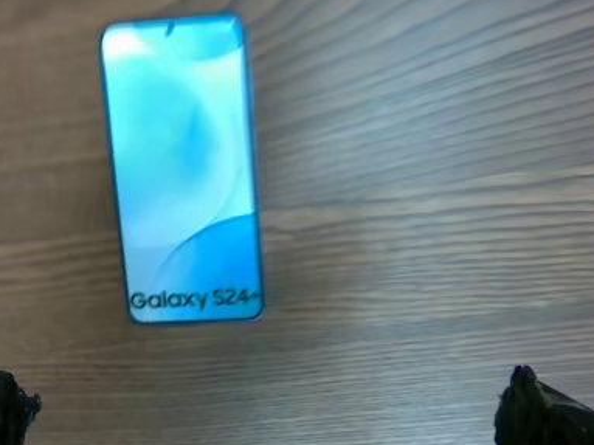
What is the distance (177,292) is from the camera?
0.27 metres

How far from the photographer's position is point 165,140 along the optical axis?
0.25 metres

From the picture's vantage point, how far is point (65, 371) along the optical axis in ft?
0.92

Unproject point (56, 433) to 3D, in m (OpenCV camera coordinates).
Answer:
(-0.141, 0.124, 0.286)

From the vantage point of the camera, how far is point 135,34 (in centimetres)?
24.7

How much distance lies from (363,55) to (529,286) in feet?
0.49

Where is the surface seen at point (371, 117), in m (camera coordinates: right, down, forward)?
(0.038, -0.054, 0.262)

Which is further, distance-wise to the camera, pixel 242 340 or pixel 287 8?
pixel 242 340

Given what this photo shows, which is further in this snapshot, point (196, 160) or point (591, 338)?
point (591, 338)

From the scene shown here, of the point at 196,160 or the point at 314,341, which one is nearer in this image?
the point at 196,160

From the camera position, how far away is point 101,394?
28.3 cm

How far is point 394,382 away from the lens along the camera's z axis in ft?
0.93

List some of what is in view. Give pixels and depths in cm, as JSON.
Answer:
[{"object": "phone", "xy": [182, 168], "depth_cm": 25.6}]

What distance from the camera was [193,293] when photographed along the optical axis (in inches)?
10.47

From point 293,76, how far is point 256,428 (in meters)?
0.20

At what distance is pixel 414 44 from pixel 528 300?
0.15 meters

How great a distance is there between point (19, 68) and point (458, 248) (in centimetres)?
25.1

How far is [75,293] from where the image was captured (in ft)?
0.90
